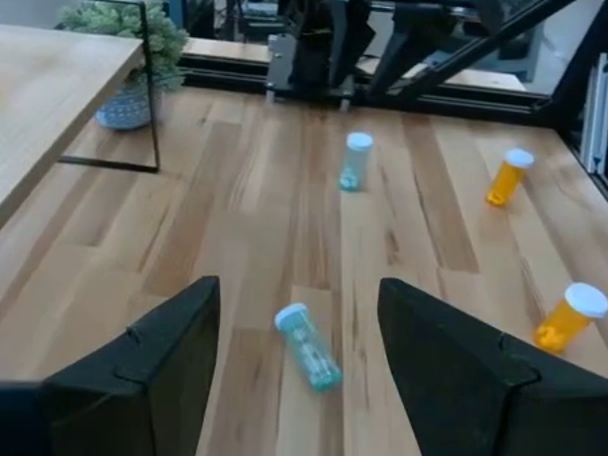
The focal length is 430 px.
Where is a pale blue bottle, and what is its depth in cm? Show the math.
Location: (311, 352)
Endpoints: (286, 307), (330, 387)
Span in pixels = √((330 - 286)² + (387 - 307)²) = 91 px
Actual span ≈ 6.6 cm
Depth = focal length × actual span / span in pixels = 430 × 6.6 / 91 = 31.2 cm
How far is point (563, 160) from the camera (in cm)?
56.1
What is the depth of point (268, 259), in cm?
40.2
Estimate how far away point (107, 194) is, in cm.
45.2
